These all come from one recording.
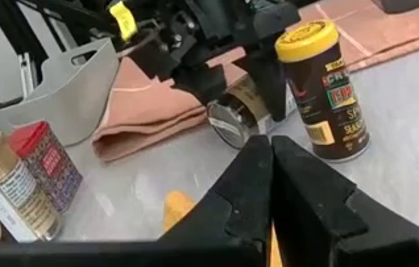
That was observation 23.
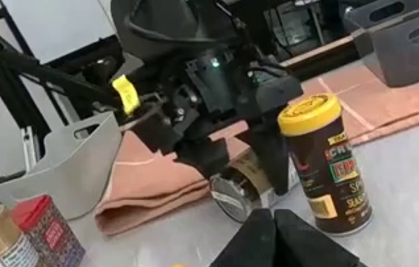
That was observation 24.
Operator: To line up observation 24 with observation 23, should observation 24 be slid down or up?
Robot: up
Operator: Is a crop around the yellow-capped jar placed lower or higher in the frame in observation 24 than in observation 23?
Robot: lower
